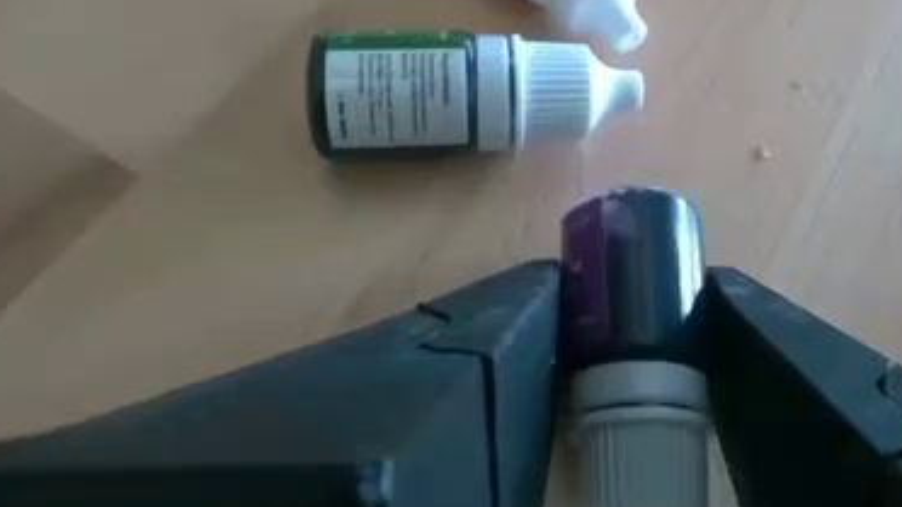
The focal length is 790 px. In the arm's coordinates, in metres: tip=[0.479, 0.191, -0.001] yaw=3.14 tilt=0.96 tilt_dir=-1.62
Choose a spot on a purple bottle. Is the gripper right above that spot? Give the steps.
Purple bottle: at (629, 263)
Going straight down, the gripper lands at: (641, 294)
Offset right in the image ≈ -0.004 m
Offset up in the image ≈ -0.002 m
Image right, in the arm's axes = (cos(yaw), sin(yaw)) = (cos(3.14), sin(3.14)) = (-1.000, 0.002)
Image up, in the arm's axes = (-sin(yaw), cos(yaw)) = (-0.002, -1.000)
Move = offset right × image right + offset up × image up = -0.004 × (-1.000, 0.002) + (-0.002) × (-0.002, -1.000) = (0.004, 0.002) m
Target = tip + move = (0.479, 0.191) + (0.004, 0.002) = (0.483, 0.193) m
Length of the move = √(0.004² + 0.002²) = 0.004 m
Lined up (within 0.02 m)? 0.004 < 0.02, so yes
